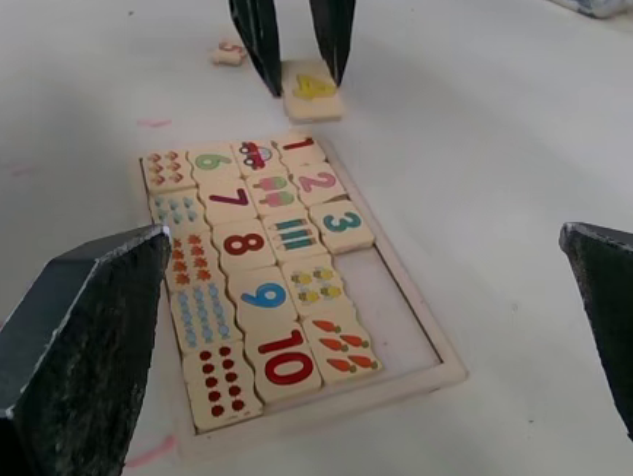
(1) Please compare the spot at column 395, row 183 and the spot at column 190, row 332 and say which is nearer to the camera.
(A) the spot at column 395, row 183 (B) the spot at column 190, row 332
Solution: (B)
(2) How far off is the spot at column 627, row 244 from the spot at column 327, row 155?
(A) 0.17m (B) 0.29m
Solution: (B)
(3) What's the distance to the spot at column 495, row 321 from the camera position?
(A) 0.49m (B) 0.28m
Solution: (B)
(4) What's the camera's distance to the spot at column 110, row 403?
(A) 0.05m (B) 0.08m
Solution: (B)
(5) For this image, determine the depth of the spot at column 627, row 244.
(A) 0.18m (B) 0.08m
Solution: (B)
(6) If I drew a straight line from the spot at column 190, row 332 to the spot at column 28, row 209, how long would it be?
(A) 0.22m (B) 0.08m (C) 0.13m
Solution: (C)
